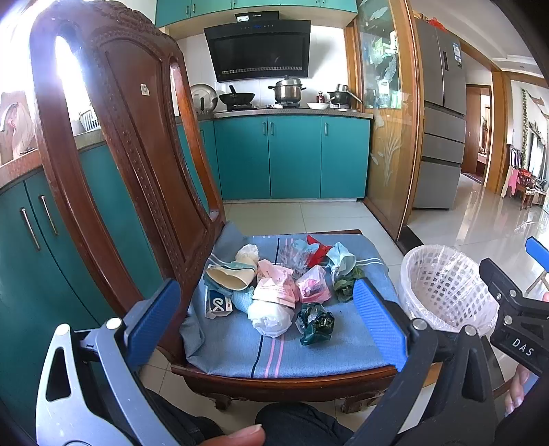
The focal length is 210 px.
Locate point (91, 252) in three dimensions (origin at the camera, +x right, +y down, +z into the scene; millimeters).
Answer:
(-176, 32, 156)

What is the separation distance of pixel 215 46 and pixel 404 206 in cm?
198.8

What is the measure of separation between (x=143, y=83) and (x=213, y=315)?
43.2cm

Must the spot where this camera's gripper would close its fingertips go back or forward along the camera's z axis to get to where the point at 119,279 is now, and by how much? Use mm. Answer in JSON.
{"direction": "forward", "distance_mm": 55}

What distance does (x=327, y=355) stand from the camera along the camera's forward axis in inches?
10.51

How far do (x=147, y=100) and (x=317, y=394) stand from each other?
56.5 cm

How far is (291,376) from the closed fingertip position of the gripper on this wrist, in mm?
224

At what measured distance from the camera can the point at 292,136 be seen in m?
1.541

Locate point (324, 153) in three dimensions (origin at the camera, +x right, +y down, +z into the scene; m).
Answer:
(0.471, -0.541, 1.592)

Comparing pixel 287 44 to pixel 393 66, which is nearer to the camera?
pixel 393 66

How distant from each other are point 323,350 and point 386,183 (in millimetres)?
1415

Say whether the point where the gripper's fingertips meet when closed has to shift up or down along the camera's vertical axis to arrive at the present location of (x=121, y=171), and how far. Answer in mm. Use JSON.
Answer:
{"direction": "up", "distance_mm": 103}

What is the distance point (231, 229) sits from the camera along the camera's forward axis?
0.554 meters

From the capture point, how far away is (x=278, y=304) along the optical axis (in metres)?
0.320

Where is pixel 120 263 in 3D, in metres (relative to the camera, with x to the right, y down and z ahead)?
(-0.164, 0.048, 0.193)

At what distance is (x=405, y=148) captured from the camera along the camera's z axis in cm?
104.2

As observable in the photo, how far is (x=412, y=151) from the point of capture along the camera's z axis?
95.8cm

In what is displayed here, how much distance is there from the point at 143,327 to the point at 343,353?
31.1 centimetres

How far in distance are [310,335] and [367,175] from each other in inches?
68.43

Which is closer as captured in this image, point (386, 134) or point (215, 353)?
point (215, 353)

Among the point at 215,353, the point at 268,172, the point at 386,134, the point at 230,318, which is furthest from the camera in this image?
the point at 268,172

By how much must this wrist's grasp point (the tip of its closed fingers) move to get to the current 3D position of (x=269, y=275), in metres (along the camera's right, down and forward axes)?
(0.007, 0.073, 0.275)

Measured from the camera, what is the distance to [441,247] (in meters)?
0.394

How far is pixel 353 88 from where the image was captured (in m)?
1.650

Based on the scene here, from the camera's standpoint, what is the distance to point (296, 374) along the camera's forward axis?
9.54 inches

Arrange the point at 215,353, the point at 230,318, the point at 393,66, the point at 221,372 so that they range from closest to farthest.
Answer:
the point at 221,372 < the point at 215,353 < the point at 230,318 < the point at 393,66
